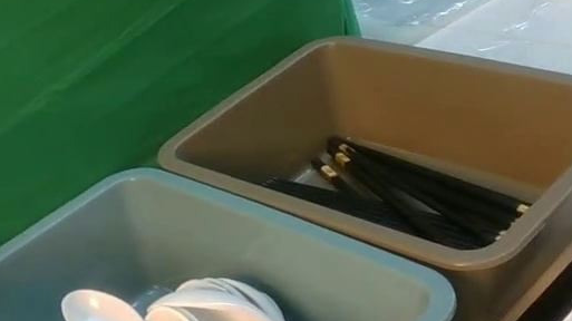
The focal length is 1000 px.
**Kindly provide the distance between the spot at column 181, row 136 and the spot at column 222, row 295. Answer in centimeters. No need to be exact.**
20 cm

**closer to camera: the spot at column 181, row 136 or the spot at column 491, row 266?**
The spot at column 491, row 266

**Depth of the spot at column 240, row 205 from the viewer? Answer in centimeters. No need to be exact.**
70 cm

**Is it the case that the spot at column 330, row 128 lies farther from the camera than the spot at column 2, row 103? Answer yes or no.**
Yes

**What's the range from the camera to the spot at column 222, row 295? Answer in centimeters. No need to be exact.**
65 cm

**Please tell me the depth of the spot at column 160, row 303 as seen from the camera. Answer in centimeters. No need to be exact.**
64 cm

